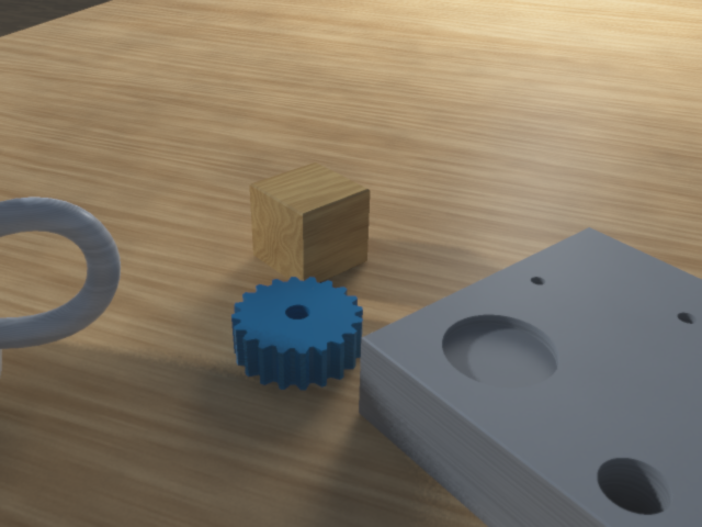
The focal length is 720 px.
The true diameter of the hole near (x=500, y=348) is 3.3 centimeters.
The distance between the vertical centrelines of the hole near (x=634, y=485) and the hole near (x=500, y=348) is 5.4 centimeters.
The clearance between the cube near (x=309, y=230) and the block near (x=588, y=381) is 6.5 centimeters.
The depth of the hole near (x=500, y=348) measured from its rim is 0.4 centimeters.
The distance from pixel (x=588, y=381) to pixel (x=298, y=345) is 8.8 centimeters.
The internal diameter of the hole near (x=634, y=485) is 1.7 centimeters.
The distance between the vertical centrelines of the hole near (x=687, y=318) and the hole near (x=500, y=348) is 6.3 centimeters.
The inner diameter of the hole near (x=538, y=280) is 0.5 centimeters.
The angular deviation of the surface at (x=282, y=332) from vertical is 90 deg.
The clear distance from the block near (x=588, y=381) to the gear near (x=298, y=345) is 1.6 centimeters.
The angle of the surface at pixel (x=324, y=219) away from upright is 0 deg.
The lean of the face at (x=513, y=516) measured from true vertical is 0 deg.
